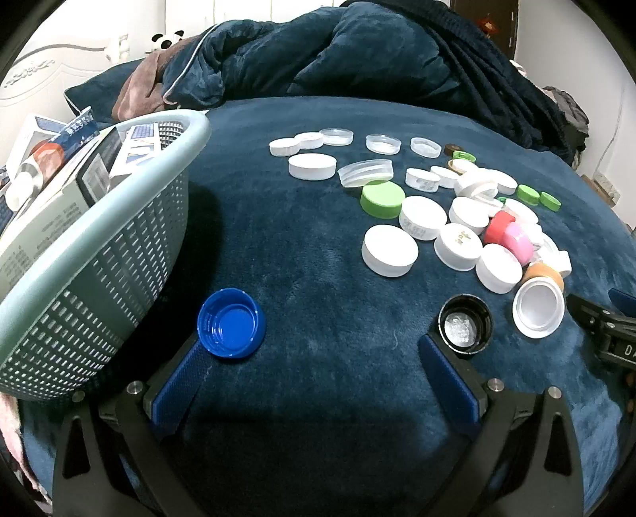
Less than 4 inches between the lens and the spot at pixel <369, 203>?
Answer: No
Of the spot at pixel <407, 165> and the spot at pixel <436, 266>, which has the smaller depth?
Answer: spot at pixel <436, 266>
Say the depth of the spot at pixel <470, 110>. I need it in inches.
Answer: 18.7
